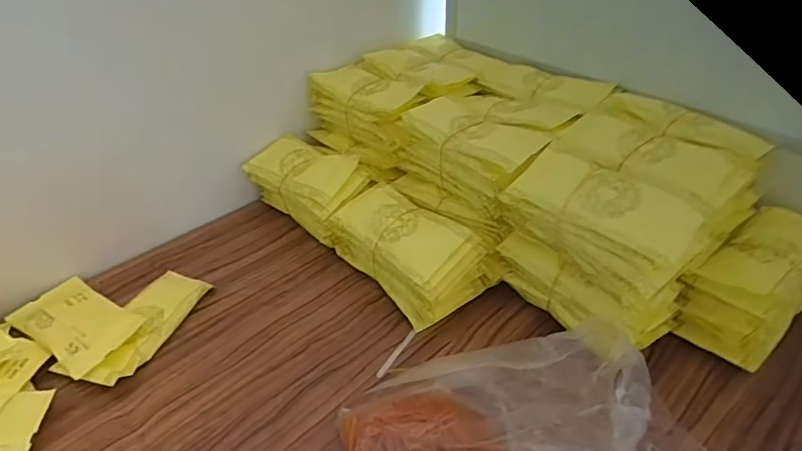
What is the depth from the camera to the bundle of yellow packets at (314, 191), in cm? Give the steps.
Edge pixels: (243, 168), (330, 232)
Actual size parallel to the image plane ≈ 15.2 cm
Size in pixels = sqrt((330 - 243)^2 + (232 - 168)^2) = 108 px
Focal length ≈ 510 px
Distance from the camera = focal length * actual size / size in pixels = 510 * 15.2 / 108 = 71.8 cm
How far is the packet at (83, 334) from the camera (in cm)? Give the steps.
Edge pixels: (5, 322), (144, 319)
Actual size parallel to the image plane ≈ 15.8 cm
Size in pixels = sqrt((144 - 5)^2 + (322 - 319)^2) = 139 px
Distance from the camera = focal length * actual size / size in pixels = 510 * 15.8 / 139 = 58.0 cm
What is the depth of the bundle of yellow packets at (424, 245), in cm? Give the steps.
Edge pixels: (365, 190), (474, 298)
Actual size parallel to the image plane ≈ 18.7 cm
Size in pixels = sqrt((474 - 365)^2 + (298 - 190)^2) = 153 px
Distance from the camera = focal length * actual size / size in pixels = 510 * 18.7 / 153 = 62.3 cm
